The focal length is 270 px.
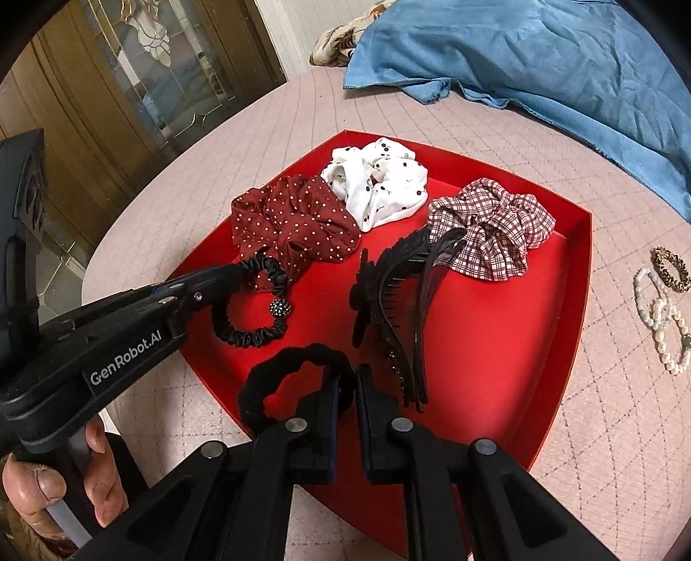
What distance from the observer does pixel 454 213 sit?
0.16 meters

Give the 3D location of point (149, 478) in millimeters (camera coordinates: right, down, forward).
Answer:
(-148, 144, 120)

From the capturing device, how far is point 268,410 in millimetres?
134

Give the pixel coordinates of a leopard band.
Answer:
(672, 268)

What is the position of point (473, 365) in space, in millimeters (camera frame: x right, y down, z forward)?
(69, 45, 128)

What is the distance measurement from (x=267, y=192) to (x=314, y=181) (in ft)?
0.12

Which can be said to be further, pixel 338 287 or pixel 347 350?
pixel 338 287

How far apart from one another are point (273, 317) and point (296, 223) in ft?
0.20

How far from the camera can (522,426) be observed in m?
0.10

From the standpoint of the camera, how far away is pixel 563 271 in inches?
5.78

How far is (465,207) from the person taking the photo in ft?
0.51

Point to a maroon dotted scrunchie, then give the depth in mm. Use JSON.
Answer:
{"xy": [294, 221], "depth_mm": 171}

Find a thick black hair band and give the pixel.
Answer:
(277,378)

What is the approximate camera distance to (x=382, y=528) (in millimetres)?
78

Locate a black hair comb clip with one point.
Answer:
(392,305)

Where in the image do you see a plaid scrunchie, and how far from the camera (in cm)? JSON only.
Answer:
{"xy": [493, 226], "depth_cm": 14.5}

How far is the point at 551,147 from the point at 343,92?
1.207 ft

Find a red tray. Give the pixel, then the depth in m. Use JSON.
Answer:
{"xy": [524, 332], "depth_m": 0.132}

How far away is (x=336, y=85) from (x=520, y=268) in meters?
0.52

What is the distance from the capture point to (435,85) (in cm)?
33.3

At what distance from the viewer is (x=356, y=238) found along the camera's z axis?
0.18 metres

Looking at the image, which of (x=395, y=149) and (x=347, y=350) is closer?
(x=347, y=350)

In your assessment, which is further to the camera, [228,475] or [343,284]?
[343,284]
